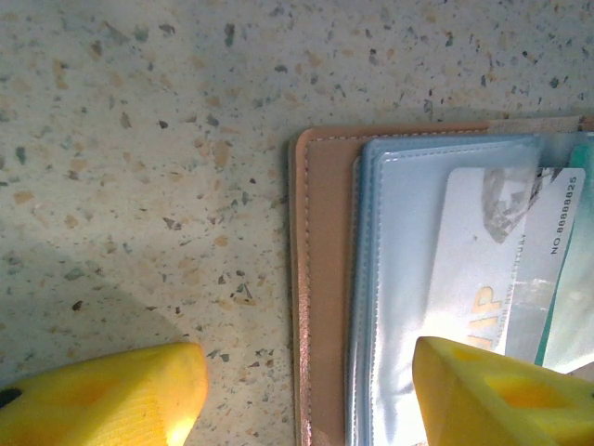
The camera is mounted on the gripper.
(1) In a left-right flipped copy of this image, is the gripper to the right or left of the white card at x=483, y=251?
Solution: Right.
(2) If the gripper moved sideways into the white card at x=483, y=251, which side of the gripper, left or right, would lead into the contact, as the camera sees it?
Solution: Right.
